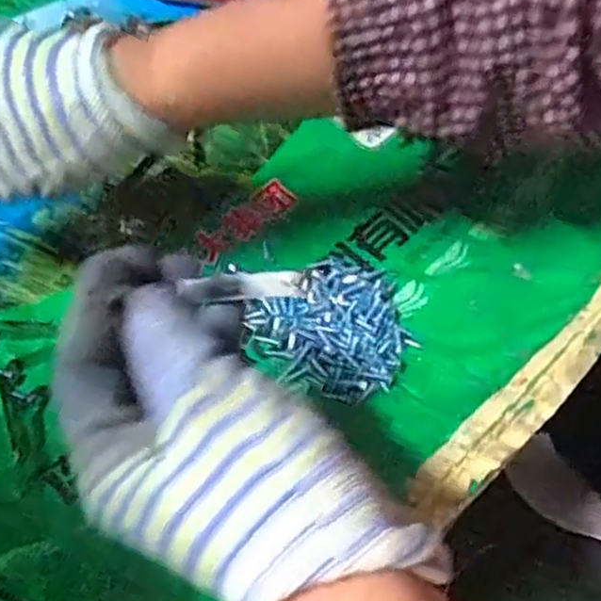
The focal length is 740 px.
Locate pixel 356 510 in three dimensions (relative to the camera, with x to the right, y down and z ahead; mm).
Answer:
(15, 55, 189)

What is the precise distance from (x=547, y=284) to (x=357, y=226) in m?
0.107

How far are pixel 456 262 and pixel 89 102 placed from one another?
0.212 metres

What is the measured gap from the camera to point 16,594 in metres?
0.270

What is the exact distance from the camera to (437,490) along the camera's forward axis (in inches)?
12.21

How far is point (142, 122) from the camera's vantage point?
0.977 ft

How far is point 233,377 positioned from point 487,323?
8.69 inches

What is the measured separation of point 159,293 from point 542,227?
0.853 ft

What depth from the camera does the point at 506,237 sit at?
418 mm

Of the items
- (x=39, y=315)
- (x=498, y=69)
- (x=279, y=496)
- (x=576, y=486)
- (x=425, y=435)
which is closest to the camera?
(x=279, y=496)

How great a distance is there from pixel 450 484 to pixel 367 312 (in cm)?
10.3

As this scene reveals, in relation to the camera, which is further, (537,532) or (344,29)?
(537,532)

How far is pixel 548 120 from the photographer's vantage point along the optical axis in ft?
0.985

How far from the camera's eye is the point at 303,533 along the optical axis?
0.599 ft

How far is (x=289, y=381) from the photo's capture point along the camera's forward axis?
361 millimetres

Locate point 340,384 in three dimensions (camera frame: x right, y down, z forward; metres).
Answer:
(0.020, 0.042, 0.360)

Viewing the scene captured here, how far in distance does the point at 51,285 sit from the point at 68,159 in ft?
0.374

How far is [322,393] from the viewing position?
14.09 inches

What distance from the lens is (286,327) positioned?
1.227 ft

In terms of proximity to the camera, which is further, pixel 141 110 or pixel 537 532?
pixel 537 532

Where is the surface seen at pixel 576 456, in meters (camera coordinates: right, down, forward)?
(0.259, 0.147, 0.688)

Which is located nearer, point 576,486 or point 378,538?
point 378,538

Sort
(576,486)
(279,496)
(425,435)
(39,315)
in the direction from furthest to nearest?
(576,486) > (39,315) > (425,435) > (279,496)
